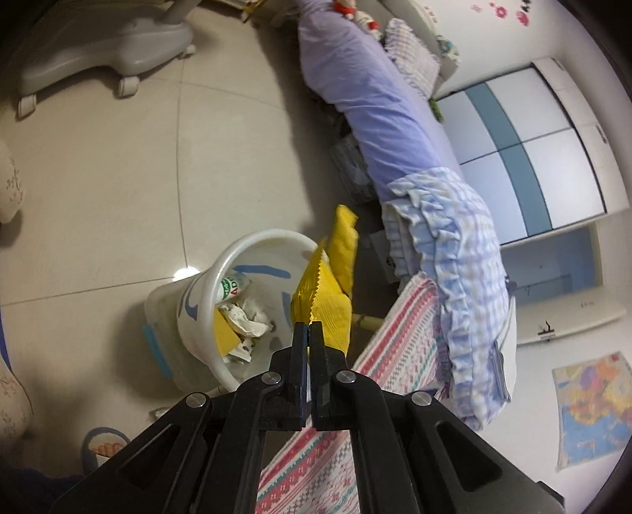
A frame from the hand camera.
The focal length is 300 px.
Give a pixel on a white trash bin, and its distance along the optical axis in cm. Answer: column 221, row 269, 20.7 centimeters
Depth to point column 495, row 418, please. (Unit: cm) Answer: 44.8
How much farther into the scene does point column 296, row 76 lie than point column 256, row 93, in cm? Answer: 21.9
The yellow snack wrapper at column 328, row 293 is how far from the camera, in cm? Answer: 12.7
